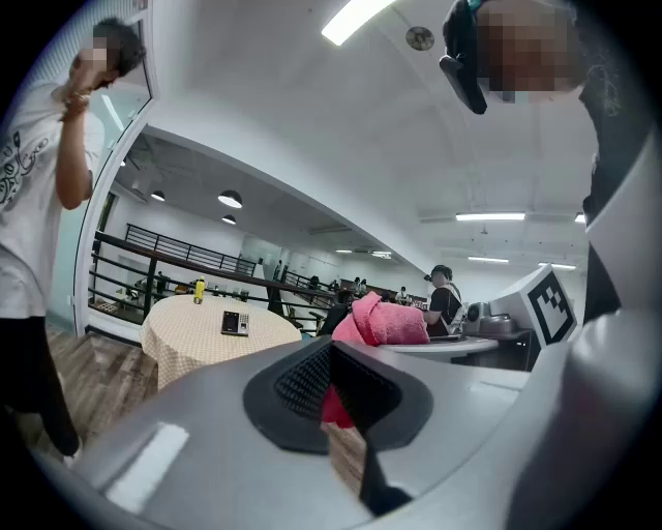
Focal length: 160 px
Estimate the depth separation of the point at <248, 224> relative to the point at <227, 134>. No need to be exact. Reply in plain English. The depth gap between the point at <227, 134> and the farther point at <248, 224> is 5.7 metres.
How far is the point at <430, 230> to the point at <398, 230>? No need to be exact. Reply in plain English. The direct distance between the point at <430, 230> and the point at <398, 230> works out to 2.2 metres.
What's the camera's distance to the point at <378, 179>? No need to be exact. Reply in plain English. The camera's distance to the point at <378, 179> comes out to 3.3 metres.
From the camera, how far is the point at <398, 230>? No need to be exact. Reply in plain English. The z-distance from the camera to the point at <398, 230> is 3.8 metres.
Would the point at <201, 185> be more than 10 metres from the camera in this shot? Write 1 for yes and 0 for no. 0
